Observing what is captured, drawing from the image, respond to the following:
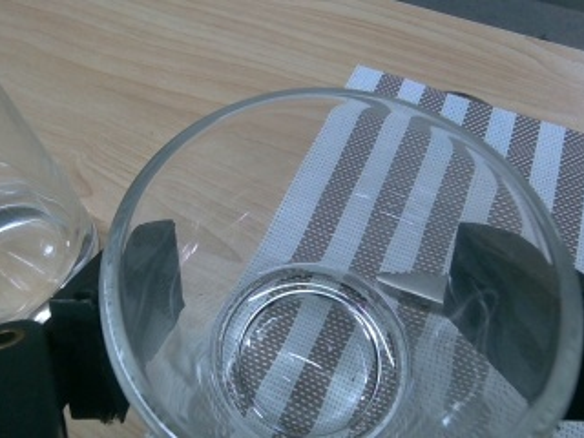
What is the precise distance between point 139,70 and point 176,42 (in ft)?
0.09

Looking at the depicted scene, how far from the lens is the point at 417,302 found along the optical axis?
0.14 m

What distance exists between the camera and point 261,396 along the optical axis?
0.12 meters

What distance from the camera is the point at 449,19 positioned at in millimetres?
229

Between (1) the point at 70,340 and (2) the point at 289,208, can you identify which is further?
(2) the point at 289,208

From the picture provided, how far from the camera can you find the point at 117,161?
0.575 feet

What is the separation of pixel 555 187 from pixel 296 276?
0.12 meters

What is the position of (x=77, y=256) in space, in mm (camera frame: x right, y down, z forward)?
(-80, 14, 144)

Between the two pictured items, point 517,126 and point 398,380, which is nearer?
point 398,380

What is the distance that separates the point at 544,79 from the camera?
0.675 feet

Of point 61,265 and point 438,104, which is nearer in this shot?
point 61,265

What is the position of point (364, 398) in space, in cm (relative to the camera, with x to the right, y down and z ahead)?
(2.1, 5.2, 11.5)

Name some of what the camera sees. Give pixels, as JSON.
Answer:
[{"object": "clear empty glass", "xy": [333, 274]}]

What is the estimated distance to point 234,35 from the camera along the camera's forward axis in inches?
8.60

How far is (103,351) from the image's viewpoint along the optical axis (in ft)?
0.22

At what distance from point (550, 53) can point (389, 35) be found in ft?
0.28

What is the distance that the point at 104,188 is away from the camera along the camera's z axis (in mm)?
168

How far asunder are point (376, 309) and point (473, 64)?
0.15 meters
